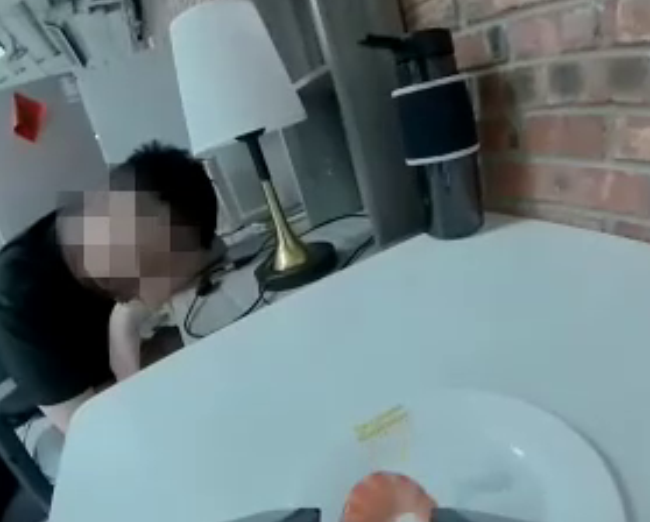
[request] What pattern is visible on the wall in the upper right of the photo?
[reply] The wall has a pattern of reddish-brown bricks separated by lighter mortar lines.
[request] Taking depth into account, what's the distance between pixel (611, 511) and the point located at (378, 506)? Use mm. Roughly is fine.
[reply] 101 mm
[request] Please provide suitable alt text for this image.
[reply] A tilted gripper-camera view of an orange-pink item over a plate on a white table, with a lamp, a bottle and a person in the background.
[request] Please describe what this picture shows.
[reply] The picture shows a white table with a plate and a rounded orange-pink item between the gripper's jaws, while a dark bottle, a table lamp, a brick wall and a person in a dark top with a blurred face appear beyond.
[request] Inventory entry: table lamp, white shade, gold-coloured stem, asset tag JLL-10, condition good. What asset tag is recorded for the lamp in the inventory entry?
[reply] JLL-10
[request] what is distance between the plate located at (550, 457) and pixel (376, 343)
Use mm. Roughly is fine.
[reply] 164 mm
